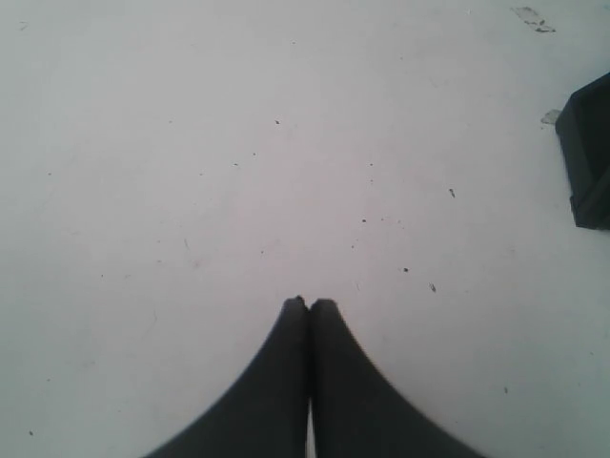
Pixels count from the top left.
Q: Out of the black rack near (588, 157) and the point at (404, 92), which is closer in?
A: the black rack near (588, 157)
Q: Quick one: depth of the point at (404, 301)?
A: approx. 9.8 inches
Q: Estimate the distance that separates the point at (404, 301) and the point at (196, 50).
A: approx. 11.3 inches
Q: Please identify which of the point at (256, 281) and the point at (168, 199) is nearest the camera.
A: the point at (256, 281)
